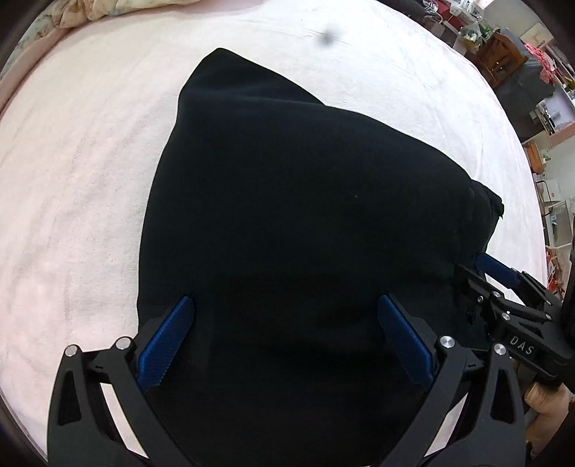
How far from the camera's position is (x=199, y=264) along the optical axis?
0.351 ft

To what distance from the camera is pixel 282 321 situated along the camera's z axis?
10.9 centimetres

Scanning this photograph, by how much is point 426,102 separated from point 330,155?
242 millimetres

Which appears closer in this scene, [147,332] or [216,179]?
[147,332]

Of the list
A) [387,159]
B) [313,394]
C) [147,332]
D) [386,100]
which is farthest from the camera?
[386,100]

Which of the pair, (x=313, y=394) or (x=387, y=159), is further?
(x=387, y=159)

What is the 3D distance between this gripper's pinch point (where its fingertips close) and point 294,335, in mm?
29

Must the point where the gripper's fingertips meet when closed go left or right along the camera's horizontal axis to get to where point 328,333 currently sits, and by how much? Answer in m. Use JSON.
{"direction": "right", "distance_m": 0.022}

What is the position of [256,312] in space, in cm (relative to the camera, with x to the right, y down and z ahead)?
(-1.6, 3.9, 10.8)

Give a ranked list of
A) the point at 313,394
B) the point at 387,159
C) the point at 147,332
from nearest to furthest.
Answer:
the point at 147,332
the point at 313,394
the point at 387,159

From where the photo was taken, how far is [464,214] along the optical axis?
142 millimetres

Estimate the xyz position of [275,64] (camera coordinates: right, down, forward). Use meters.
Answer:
(-0.011, -0.158, 0.159)

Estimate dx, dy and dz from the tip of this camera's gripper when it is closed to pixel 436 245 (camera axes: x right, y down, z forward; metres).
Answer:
(0.106, -0.028, 0.002)

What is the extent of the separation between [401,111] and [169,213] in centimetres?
24.8

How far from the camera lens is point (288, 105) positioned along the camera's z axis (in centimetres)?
12.7

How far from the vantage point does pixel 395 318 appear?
0.091 meters

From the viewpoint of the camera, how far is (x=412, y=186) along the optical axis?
13.0 cm

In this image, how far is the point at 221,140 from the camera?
0.378 ft

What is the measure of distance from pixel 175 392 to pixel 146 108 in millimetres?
185

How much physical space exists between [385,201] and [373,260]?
0.037 metres

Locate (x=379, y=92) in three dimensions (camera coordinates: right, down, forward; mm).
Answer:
(102, -160, 194)

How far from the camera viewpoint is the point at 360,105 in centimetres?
17.7

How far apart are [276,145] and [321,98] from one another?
3.43 inches

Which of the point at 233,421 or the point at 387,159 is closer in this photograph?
the point at 233,421

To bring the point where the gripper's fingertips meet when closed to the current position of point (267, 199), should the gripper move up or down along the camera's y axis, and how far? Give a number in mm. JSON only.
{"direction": "up", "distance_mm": 54}

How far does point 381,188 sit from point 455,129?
26.2cm

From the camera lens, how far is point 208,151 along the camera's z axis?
0.114m
